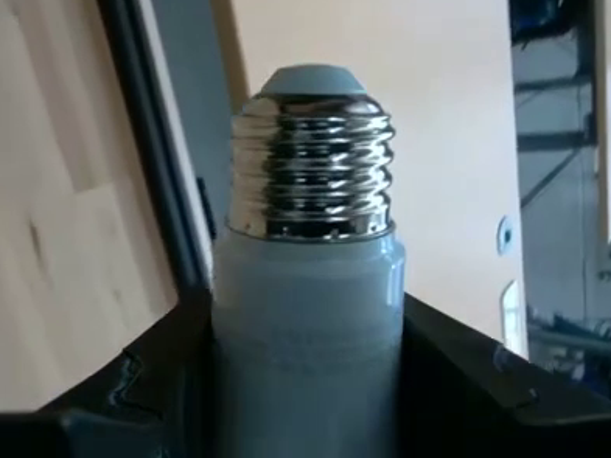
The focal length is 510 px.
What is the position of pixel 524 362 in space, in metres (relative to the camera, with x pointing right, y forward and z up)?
(0.031, 0.075, -0.019)

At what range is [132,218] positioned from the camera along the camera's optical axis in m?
0.34

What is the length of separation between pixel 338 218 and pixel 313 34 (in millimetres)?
484

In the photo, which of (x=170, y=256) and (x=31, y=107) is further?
(x=170, y=256)

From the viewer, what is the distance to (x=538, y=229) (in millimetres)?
3476

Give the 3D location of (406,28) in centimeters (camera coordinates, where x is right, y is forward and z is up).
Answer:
(13.0, 66.7, 26.1)

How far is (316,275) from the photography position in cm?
7.6

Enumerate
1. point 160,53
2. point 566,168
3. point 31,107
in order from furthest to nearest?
point 566,168
point 160,53
point 31,107

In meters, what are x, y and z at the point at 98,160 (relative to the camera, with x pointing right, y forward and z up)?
(-0.136, 0.319, 0.045)

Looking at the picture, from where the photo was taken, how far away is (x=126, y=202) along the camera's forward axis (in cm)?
33.7

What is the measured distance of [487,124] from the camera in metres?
0.90

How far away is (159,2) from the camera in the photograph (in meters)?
0.36

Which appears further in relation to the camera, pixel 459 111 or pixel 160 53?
pixel 459 111

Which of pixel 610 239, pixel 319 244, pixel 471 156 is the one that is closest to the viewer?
pixel 319 244

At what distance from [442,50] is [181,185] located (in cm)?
53.7

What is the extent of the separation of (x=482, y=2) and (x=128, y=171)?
2.444 ft

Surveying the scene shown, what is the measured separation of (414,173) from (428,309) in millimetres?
628

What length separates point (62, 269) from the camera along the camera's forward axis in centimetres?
30.4

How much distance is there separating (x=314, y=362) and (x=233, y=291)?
0.02 m

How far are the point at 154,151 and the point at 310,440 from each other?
0.30 metres

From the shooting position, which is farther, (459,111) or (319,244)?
(459,111)

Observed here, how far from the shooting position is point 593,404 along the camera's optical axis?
0.07 metres

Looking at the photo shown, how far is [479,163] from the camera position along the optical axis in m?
0.89
